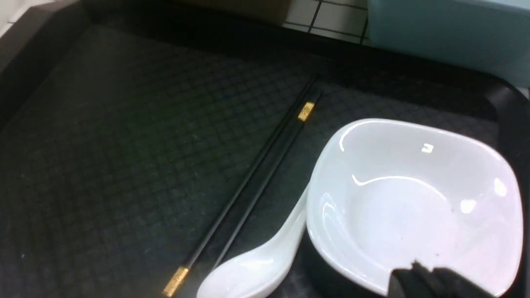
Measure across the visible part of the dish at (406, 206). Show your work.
Actual size ≈ 13.3 cm
Edges: (306, 207), (521, 207)
Size in pixels = 521 − 306 = 215 px
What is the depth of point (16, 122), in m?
0.36
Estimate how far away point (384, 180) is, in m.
0.32
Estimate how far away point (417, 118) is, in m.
0.36
